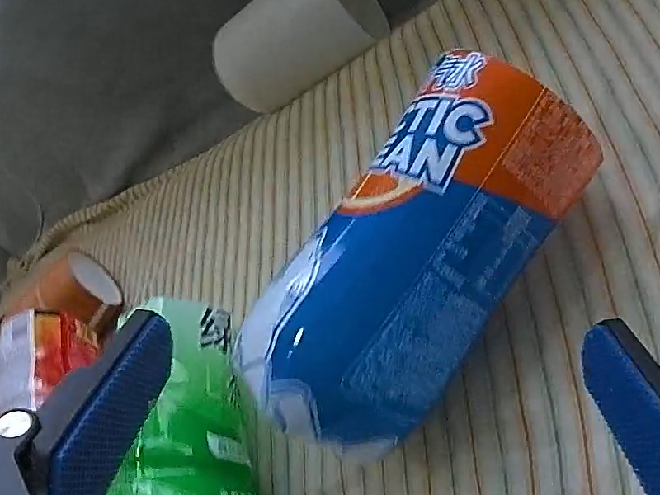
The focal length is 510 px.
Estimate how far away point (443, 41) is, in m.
0.251
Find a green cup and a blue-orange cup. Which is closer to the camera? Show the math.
Green cup: at (188, 448), depth ≈ 16.2 cm
Blue-orange cup: at (419, 258), depth ≈ 13.3 cm
Comparison: 13.3 < 16.2
Closer: blue-orange cup
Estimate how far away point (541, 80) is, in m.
0.206
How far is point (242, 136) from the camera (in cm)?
32.8
